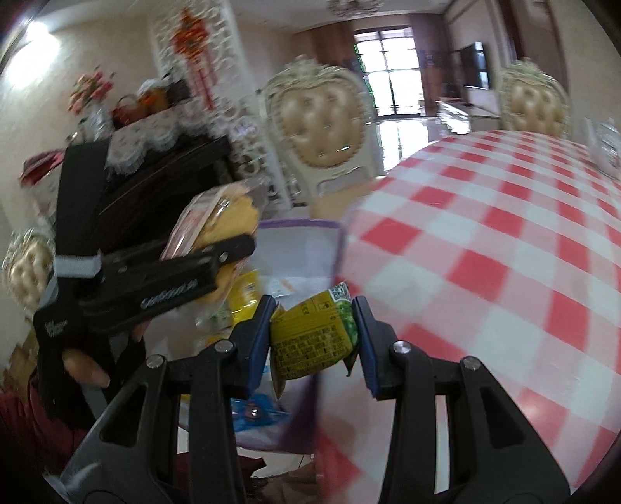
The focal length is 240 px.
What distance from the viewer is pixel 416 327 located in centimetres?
16.3

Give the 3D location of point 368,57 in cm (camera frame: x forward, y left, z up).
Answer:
(380.1, -116.4, 390.3)

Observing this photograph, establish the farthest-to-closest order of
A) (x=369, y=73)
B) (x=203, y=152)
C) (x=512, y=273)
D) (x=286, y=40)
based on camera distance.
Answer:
(x=369, y=73) → (x=286, y=40) → (x=203, y=152) → (x=512, y=273)

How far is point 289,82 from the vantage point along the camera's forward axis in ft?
2.765

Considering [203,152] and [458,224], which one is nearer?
[458,224]

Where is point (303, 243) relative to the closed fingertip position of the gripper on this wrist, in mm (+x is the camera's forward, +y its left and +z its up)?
(204, 14, 37)

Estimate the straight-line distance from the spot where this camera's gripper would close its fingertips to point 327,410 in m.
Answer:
0.077

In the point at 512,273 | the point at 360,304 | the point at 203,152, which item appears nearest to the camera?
the point at 360,304

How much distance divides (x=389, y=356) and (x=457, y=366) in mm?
27

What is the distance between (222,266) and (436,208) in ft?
0.863

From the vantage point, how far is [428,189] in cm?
32.3

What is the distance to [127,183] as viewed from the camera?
1104 mm

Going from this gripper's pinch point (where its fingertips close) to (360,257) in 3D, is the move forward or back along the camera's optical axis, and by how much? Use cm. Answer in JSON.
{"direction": "forward", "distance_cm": 11.4}

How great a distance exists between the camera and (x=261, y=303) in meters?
0.110

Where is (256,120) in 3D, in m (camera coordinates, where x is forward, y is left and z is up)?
(1.615, 0.429, 0.930)

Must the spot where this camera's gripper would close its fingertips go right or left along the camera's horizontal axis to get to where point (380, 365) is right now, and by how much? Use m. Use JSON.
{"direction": "right", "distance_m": 0.022}

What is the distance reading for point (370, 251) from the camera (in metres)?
0.248

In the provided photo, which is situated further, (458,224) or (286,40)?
(286,40)

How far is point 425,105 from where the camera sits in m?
3.961

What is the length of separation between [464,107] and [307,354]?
3.978 metres

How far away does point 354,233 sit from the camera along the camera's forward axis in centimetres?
27.9

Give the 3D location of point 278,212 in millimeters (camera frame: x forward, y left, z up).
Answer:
(2035, 295, 263)

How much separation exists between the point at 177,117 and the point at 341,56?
4.203m

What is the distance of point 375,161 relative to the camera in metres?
1.065

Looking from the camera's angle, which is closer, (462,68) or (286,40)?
(462,68)

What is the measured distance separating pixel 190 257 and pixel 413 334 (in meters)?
0.164

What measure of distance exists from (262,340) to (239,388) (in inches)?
1.03
